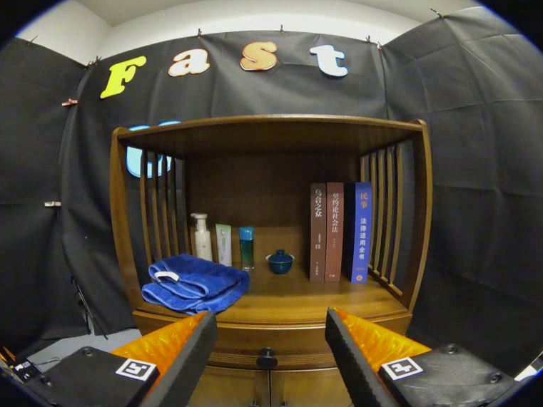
Would pixel (x=335, y=388) be more than 69 cm from the camera in this shot? Yes or no?
Answer:
No
When you look at this picture and think about how far things are from the camera, which would you say is nearer, pixel (x=367, y=116) or pixel (x=162, y=205)?
Answer:
Pixel (x=162, y=205)
Which of these is closer to the viewer: pixel (x=399, y=328) or pixel (x=250, y=217)?
Answer:
Pixel (x=399, y=328)
Is pixel (x=388, y=62) or is pixel (x=205, y=193) the farther one from the camera?
Answer:
Pixel (x=388, y=62)
distance from pixel (x=250, y=217) to pixel (x=367, y=116)?
Answer:
94.1 cm
Calculate the distance from pixel (x=335, y=388) to pixel (x=399, y=328).
Answer:
19.2 cm
